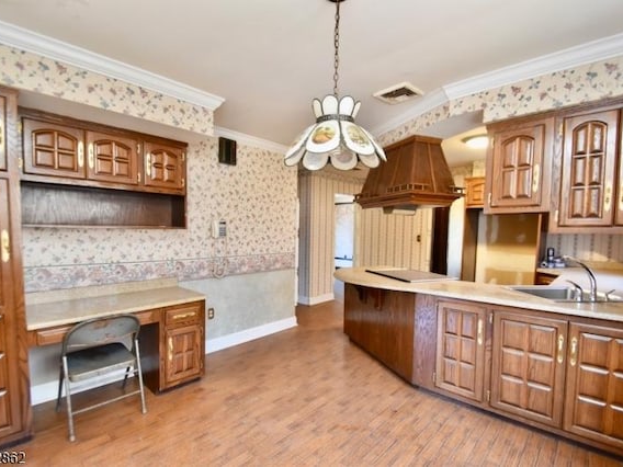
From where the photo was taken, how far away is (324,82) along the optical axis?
256cm

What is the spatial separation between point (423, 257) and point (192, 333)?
13.5ft

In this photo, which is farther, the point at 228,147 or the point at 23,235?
the point at 228,147

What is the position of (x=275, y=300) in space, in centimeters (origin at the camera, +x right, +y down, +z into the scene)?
(-50, 94, 433)

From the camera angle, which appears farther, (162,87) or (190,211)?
(190,211)

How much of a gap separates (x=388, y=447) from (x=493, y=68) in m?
2.78

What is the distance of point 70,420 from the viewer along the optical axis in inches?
81.7

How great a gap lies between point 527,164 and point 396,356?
6.53 ft

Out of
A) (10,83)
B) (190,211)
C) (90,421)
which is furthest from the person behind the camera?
(190,211)

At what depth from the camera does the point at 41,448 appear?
202 centimetres

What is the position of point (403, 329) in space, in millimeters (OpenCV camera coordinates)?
(847, 887, 2842)

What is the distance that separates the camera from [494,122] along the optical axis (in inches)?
96.6

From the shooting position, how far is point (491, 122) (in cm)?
245

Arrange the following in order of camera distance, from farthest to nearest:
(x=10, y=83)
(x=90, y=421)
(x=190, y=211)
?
(x=190, y=211) > (x=90, y=421) > (x=10, y=83)

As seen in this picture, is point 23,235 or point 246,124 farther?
point 246,124

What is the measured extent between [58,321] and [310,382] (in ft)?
6.65

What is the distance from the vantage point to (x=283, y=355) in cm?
349

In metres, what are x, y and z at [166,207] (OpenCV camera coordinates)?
(-1.47, -0.26, 3.17)

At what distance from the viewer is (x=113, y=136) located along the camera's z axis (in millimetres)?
2563

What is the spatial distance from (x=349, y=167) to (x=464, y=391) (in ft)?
6.57

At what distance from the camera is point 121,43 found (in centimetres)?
209

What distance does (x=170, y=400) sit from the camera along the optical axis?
258 centimetres

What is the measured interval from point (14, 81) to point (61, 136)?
1.44ft
